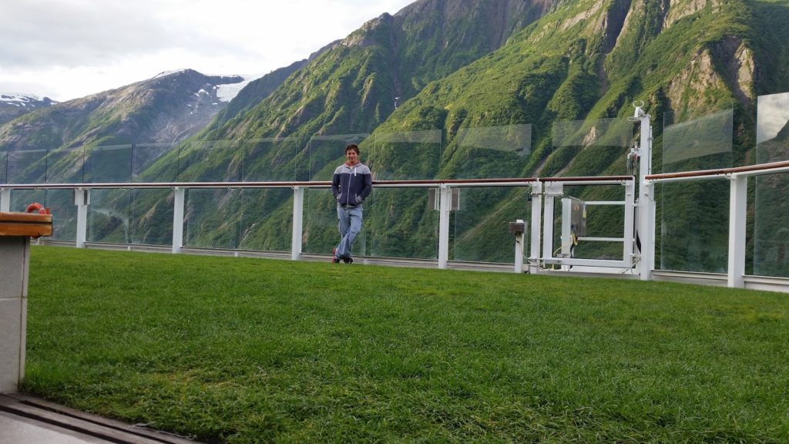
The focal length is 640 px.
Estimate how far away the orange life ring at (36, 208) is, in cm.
329.9
